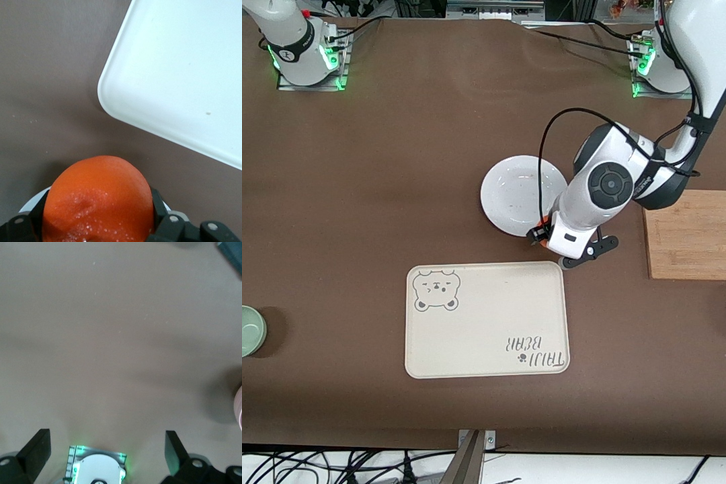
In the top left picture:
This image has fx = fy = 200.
How much distance separates the camera from the spot at <35, 138>?
[1] 109cm
[2] 51cm
[3] 24cm
[4] 234cm
Answer: [3]
Quick one: how much further out is the spot at <233, 228> than the orange near <98, 199>?
[1] 35cm
[2] 19cm
Answer: [2]
What's the depth to the spot at <25, 137>?
[1] 35cm
[2] 24cm
[3] 16cm
Answer: [2]
Which is nearer to us in this shot, the spot at <57, 26> or the spot at <211, 135>?
[1] the spot at <57, 26>
[2] the spot at <211, 135>
Answer: [1]
